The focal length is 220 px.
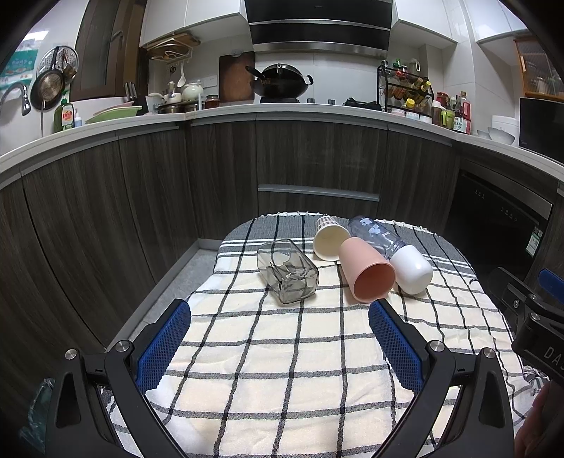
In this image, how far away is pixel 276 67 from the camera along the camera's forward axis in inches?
31.74

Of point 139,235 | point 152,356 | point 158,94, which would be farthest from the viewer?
point 158,94

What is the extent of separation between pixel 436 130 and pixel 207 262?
54.09 inches

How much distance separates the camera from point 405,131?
757 mm

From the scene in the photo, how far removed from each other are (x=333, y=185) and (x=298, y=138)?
10.50 inches

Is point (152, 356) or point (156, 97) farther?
point (156, 97)

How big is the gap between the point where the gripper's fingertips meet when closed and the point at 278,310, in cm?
18.2

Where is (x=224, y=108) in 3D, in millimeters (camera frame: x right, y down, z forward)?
(-247, -590, 833)

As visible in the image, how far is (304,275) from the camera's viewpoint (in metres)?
0.291

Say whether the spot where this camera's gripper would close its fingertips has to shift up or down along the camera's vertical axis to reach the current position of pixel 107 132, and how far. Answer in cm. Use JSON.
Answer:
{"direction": "up", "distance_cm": 38.5}

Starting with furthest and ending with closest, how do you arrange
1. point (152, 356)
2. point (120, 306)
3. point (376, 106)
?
1. point (376, 106)
2. point (120, 306)
3. point (152, 356)

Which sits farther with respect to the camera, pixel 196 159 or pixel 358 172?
pixel 196 159

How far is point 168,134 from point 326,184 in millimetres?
772

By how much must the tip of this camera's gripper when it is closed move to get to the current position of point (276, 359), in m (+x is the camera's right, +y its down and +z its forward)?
(-0.004, 0.106, 0.098)

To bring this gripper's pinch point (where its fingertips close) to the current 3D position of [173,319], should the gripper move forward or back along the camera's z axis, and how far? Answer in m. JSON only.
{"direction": "back", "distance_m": 0.045}

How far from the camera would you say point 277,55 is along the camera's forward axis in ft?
3.576

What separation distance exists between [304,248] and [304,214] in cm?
16.9

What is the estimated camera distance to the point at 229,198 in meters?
1.087

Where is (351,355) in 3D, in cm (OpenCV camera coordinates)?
(8.9, 14.3, 22.9)

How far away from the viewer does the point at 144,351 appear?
0.062 metres

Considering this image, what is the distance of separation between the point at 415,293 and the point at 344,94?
1386 mm

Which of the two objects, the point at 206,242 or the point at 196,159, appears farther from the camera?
the point at 206,242

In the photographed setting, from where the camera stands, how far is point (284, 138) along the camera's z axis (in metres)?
0.891

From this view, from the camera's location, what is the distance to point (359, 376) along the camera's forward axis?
201 millimetres

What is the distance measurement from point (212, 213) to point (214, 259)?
267mm

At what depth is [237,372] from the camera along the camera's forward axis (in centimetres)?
21.0

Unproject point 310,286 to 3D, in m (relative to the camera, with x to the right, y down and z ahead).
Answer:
(0.044, 0.068, 0.304)
